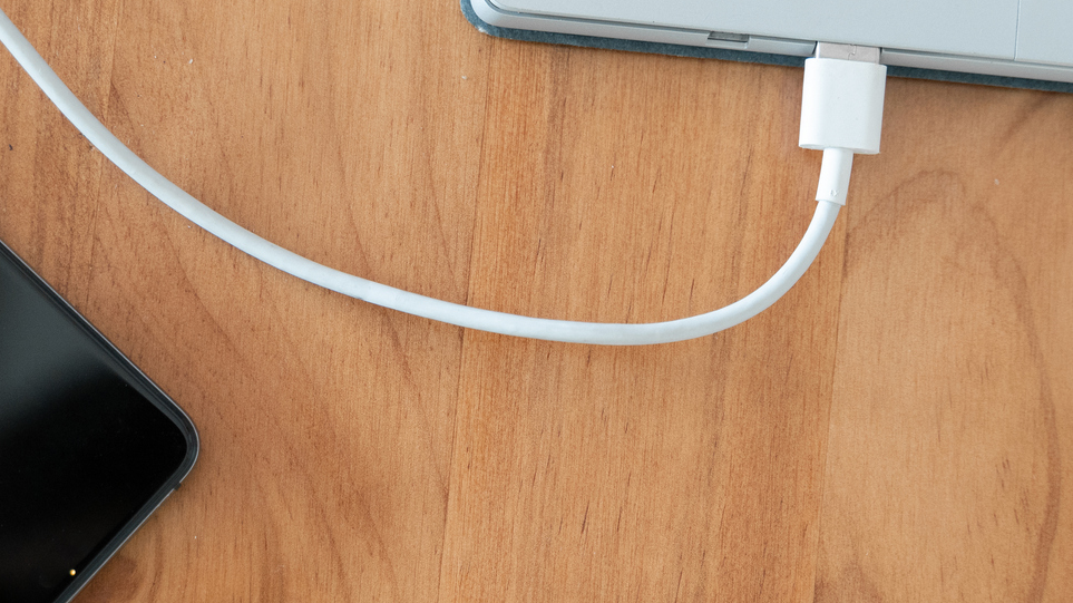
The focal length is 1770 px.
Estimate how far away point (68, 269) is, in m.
0.335
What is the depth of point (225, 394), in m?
0.336
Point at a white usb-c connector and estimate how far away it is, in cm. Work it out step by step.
Pixel: (842, 110)
Edge pixels: (836, 203), (847, 45)
Size in pixels = √((847 - 836)² + (203 - 45)²) = 158 px
Real size ≈ 2.9 cm
Depth = focal length × real size / size in pixels = 1770 × 2.9 / 158 = 32.5 cm
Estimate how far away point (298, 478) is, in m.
0.336
